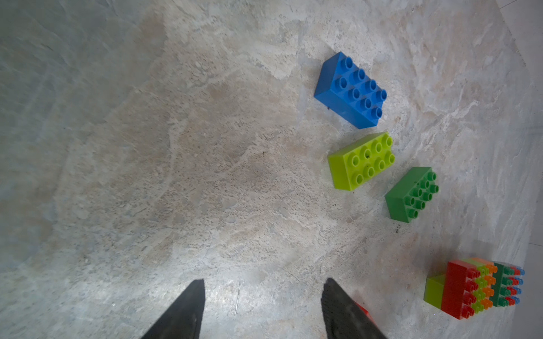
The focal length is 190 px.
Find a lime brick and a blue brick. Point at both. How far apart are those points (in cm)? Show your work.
Lime brick: pixel (361, 160), depth ≈ 16.5 cm
Blue brick: pixel (351, 94), depth ≈ 15.1 cm
Offset in the image plane ≈ 5.0 cm
Depth offset = 16.5 - 15.1 = 1.4 cm
Straight-line distance = √(offset in the image plane² + depth offset²) = √(5.0² + 1.4²) = 5.2 cm
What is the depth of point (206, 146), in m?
0.127
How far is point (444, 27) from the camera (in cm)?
24.3
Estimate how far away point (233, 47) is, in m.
0.131
